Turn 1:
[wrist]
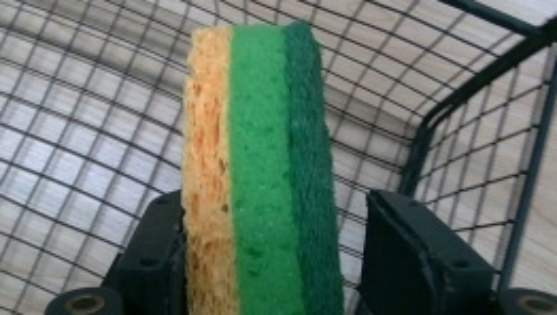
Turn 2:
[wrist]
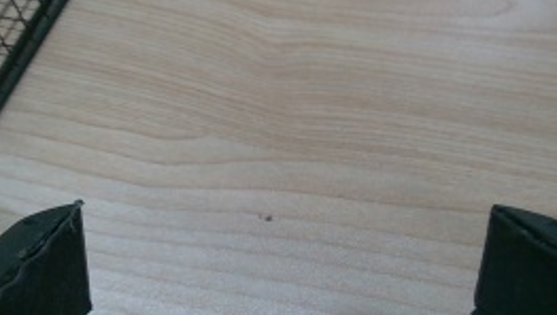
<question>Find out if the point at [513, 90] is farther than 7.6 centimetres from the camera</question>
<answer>Yes</answer>
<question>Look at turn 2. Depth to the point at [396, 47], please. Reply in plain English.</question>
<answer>Approximately 18.3 centimetres.</answer>
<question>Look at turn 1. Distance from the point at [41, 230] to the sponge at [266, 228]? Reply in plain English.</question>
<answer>approx 12.4 centimetres</answer>
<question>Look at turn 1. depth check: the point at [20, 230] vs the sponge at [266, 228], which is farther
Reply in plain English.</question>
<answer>I'd go with the point at [20, 230].</answer>
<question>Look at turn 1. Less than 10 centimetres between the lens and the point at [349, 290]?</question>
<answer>No</answer>
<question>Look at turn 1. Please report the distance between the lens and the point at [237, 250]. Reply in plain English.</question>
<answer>8.0 centimetres.</answer>
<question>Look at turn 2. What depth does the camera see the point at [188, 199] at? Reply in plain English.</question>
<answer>Roughly 14.4 centimetres from the viewpoint.</answer>
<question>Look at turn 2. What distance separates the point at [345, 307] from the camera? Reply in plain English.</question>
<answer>That's 12.9 centimetres.</answer>
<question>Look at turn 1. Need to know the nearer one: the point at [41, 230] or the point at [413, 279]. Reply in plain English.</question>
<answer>The point at [413, 279] is the nearer one.</answer>
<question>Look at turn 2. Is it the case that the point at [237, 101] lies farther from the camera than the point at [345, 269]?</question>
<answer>Yes</answer>
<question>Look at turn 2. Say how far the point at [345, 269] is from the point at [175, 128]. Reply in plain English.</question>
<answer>7.3 centimetres</answer>
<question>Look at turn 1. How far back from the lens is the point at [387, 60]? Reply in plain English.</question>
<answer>Somewhere near 20.5 centimetres.</answer>
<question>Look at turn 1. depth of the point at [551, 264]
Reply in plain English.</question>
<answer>About 19.1 centimetres from the camera.</answer>
